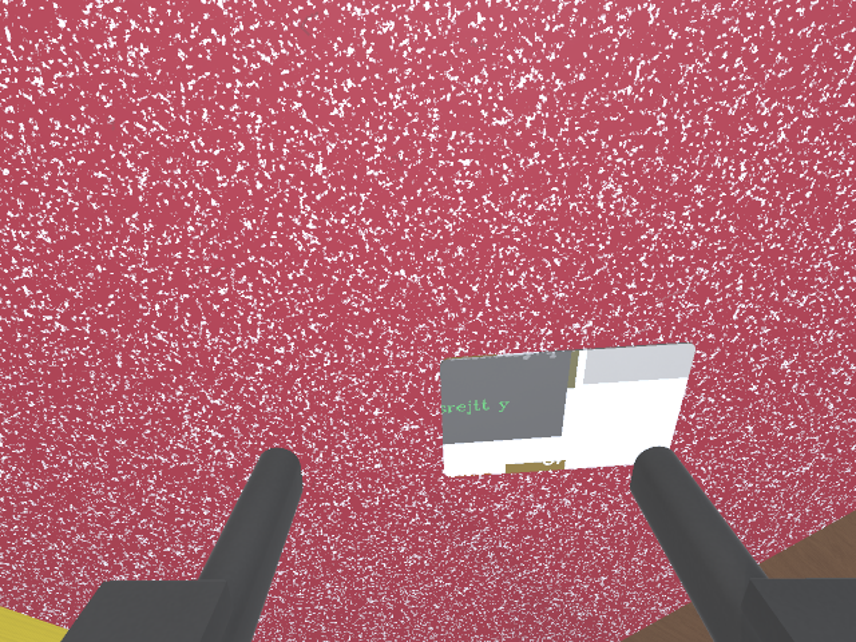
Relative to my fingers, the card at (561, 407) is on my right.
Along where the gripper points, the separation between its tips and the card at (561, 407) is four centimetres.
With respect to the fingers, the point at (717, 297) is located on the right.
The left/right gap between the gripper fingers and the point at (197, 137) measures seven centimetres to the left.
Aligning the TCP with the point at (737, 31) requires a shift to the right.
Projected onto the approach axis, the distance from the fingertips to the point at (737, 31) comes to three centimetres.
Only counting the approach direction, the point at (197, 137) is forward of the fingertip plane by three centimetres.
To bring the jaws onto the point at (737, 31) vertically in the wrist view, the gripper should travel eleven centimetres up.
